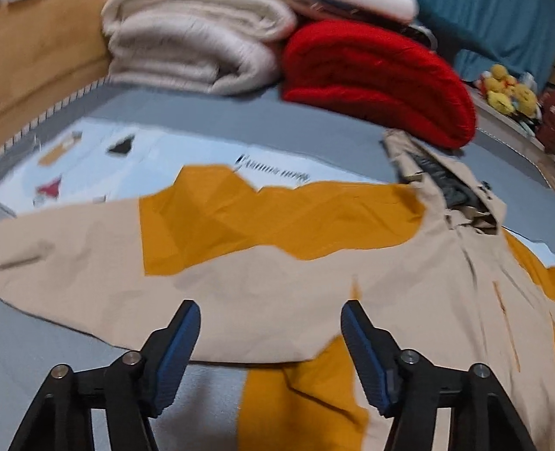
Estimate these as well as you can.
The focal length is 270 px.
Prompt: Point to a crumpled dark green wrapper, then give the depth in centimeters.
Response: No crumpled dark green wrapper in view

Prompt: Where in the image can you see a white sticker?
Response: No white sticker visible

